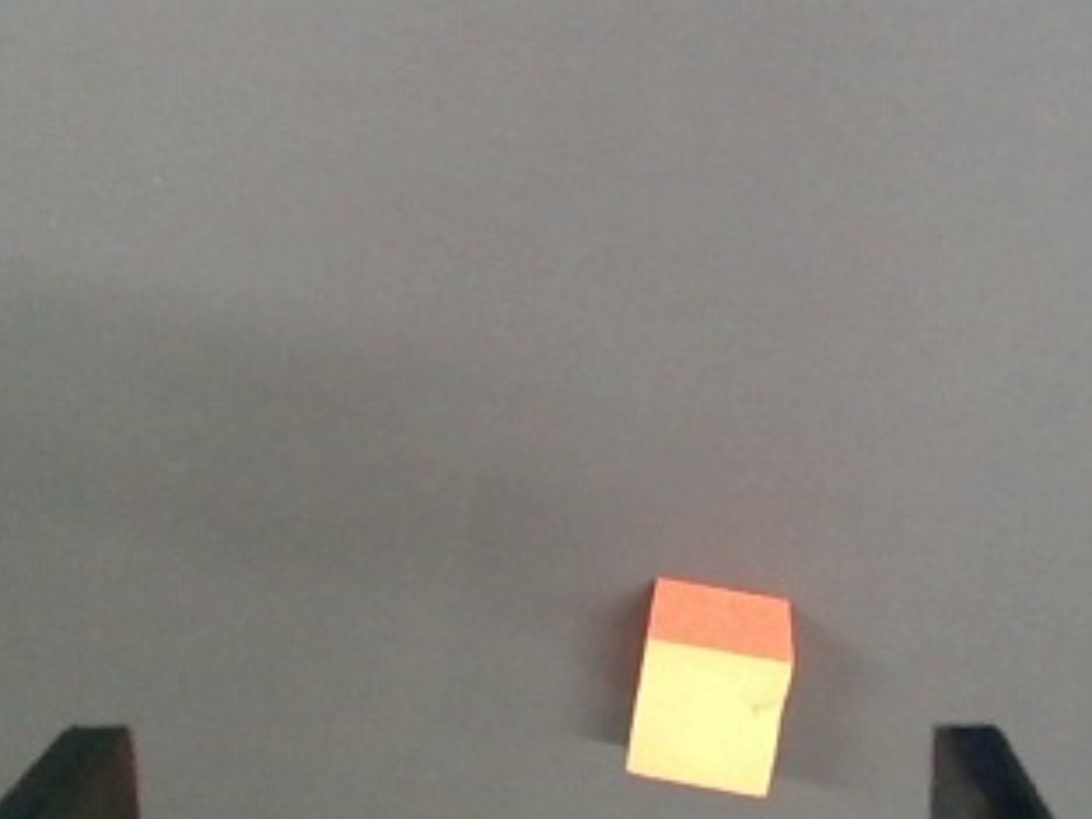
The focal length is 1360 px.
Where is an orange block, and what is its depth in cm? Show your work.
Pixel: (715, 656)
Edges: (697, 786), (730, 590)
Apparent size = √((730 - 697)² + (786 - 590)²) = 199 px
Physical size ≈ 8.4 cm
Distance from the camera = focal length × physical size / apparent size = 1360 × 8.4 / 199 = 57.4 cm
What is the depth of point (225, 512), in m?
0.62
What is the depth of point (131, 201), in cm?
59.9
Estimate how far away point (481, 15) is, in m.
0.57
